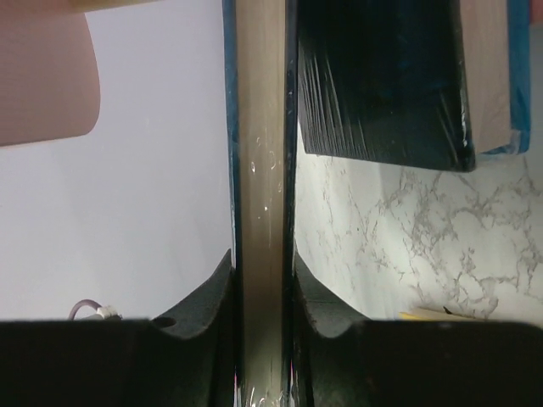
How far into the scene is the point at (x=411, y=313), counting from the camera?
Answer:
The depth is 0.259 metres.
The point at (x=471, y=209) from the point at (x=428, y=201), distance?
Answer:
About 0.034 metres, straight-line.
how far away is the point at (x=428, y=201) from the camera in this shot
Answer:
About 0.203 metres.
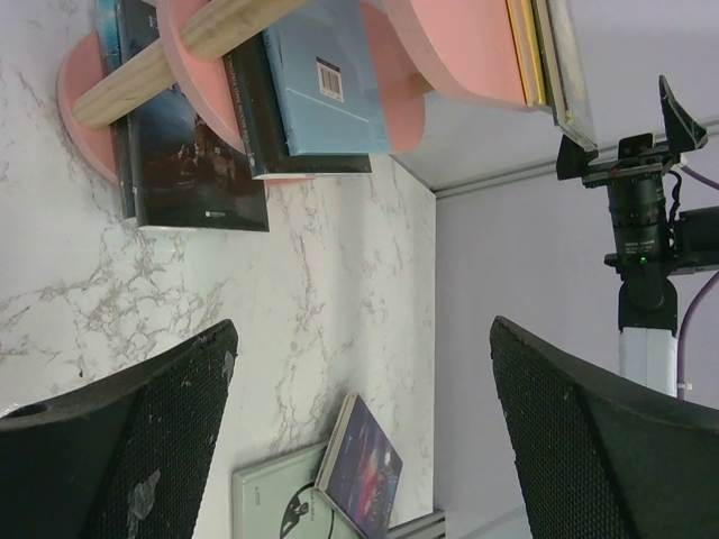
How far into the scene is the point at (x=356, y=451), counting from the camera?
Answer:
The depth is 0.638 metres.
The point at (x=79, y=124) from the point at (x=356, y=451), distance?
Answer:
About 0.527 metres, straight-line.
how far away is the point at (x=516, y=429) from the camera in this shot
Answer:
About 0.123 metres.
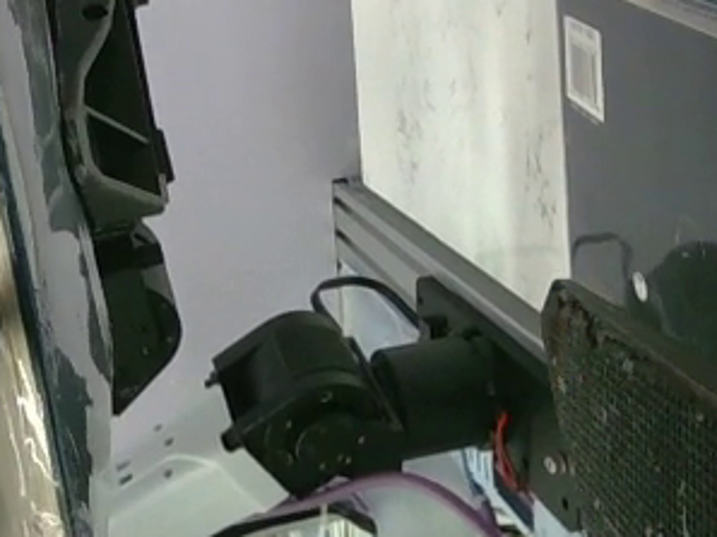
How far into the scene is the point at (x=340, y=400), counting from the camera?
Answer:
The depth is 0.482 metres.
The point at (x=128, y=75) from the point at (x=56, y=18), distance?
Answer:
About 0.030 metres, straight-line.
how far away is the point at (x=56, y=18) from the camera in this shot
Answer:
About 0.284 metres.
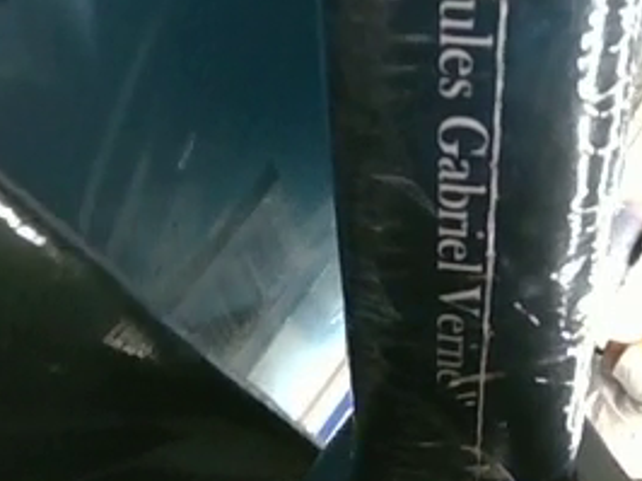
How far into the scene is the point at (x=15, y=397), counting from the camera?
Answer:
The depth is 0.085 metres.
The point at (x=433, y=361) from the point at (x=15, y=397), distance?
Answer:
About 0.038 metres, straight-line.
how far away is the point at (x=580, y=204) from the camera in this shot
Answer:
About 0.083 metres.
